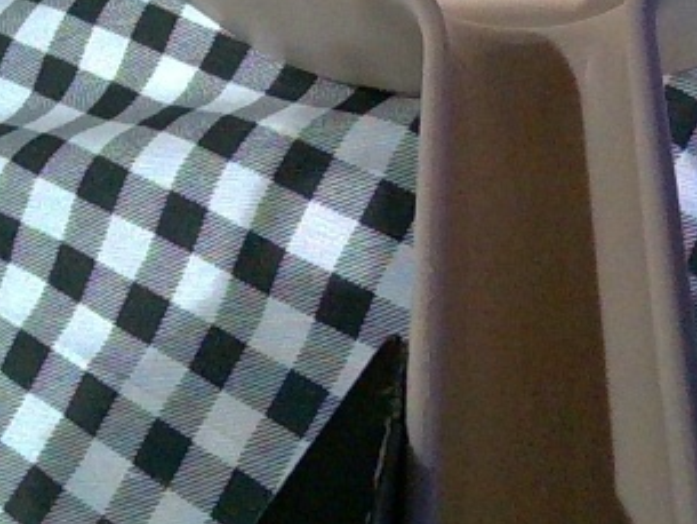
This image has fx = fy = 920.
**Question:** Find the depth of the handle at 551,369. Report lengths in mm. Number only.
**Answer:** 99

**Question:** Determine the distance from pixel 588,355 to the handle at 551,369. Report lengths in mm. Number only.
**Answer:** 4

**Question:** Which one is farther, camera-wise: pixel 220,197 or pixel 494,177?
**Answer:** pixel 220,197

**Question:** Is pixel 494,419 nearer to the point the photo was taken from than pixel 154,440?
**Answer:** Yes.

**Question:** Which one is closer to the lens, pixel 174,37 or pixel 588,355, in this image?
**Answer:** pixel 588,355

